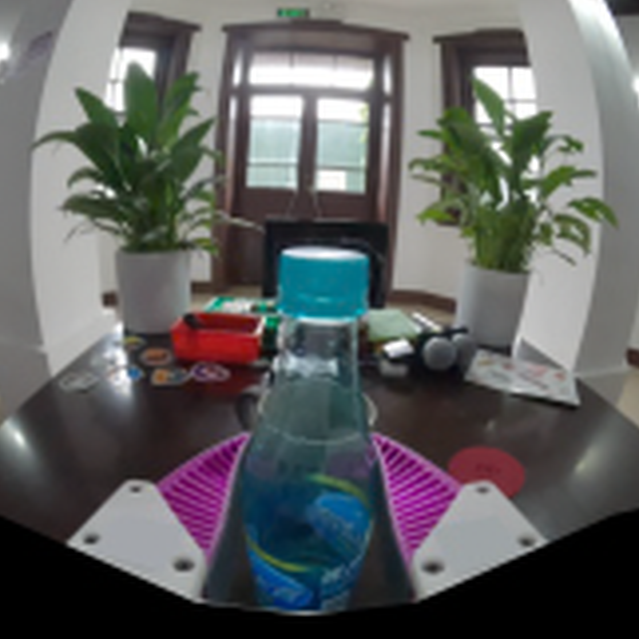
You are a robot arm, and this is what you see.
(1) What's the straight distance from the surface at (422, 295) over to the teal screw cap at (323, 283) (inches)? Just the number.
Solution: 143.2
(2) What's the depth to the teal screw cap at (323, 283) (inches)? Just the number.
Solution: 3.8
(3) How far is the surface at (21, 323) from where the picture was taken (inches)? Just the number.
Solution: 39.0
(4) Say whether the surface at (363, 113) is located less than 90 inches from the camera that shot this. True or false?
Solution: False
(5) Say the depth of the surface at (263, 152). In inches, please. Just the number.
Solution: 135.6
